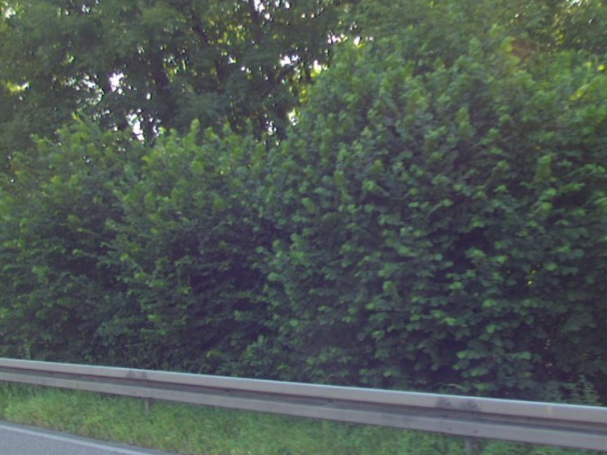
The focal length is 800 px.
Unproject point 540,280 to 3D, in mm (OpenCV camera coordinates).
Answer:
(2398, 532, 8300)

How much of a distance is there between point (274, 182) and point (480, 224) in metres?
3.07

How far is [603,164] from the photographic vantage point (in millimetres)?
8962

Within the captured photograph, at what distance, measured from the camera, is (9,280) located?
12887 mm

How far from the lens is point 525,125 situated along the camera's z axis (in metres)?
8.55

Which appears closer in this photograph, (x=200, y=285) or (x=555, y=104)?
(x=555, y=104)

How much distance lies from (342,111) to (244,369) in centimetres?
333

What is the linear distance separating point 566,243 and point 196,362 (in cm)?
530

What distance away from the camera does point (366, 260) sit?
8.37 m

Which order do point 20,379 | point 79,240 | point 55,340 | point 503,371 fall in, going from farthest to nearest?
1. point 79,240
2. point 55,340
3. point 20,379
4. point 503,371

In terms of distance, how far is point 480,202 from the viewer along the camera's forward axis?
843 cm

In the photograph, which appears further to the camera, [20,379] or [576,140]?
[20,379]

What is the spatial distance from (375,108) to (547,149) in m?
2.11

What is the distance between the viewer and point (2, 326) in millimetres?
12373

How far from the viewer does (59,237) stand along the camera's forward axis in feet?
43.1

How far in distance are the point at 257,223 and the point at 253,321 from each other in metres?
1.31

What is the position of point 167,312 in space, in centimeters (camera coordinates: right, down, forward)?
(-209, 126, 1213)

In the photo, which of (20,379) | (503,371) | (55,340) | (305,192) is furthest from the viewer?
(55,340)

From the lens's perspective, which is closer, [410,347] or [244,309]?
[410,347]

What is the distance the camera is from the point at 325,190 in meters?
8.91

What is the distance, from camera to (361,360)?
8.95 m

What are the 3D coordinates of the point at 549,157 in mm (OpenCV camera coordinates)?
(2537, -690, 8568)

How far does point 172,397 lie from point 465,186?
3703 mm
